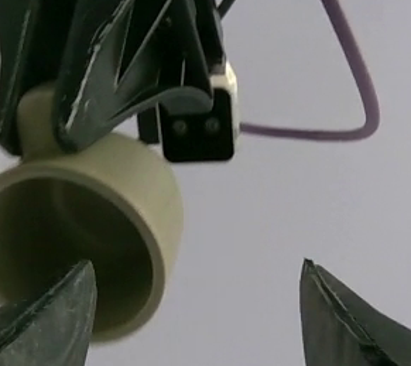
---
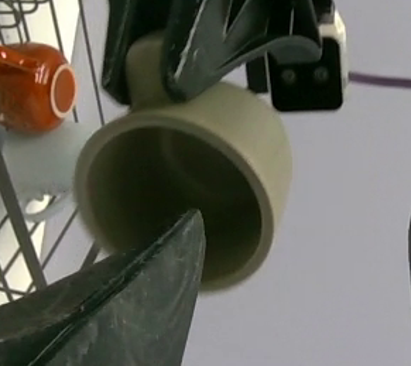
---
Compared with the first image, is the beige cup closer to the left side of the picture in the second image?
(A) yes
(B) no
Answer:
(B) no
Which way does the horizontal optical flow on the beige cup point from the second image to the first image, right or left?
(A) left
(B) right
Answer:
(A) left
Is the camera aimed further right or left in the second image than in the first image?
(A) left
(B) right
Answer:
(A) left
